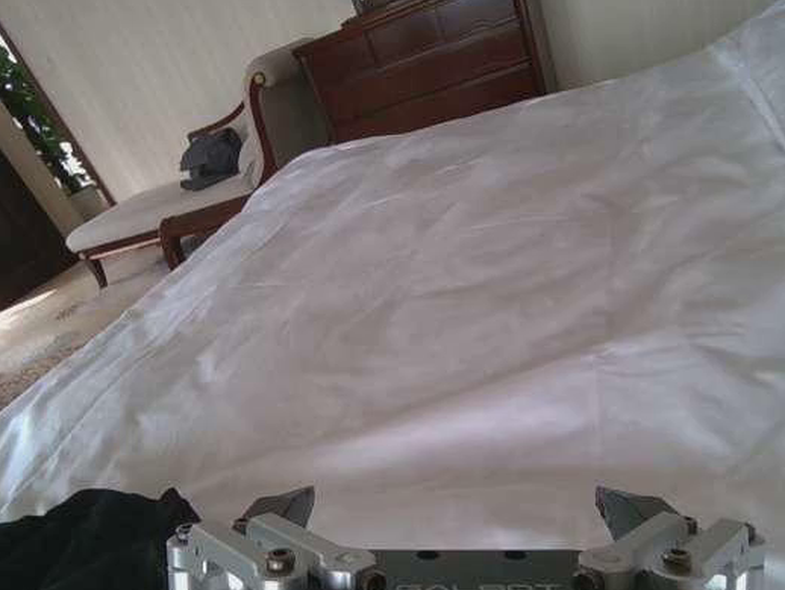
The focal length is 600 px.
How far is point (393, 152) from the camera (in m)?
1.380
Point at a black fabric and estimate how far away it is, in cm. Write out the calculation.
Position in the image: (211, 160)
Opposite edges: (184, 169), (239, 145)
Size in pixels = sqrt((239 - 184)**2 + (169 - 145)**2) = 60 px
Physical size ~ 35.7 cm
Depth = focal length * physical size / size in pixels = 600 * 35.7 / 60 = 357.0 cm
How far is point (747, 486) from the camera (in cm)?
36.4
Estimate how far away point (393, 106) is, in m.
2.987
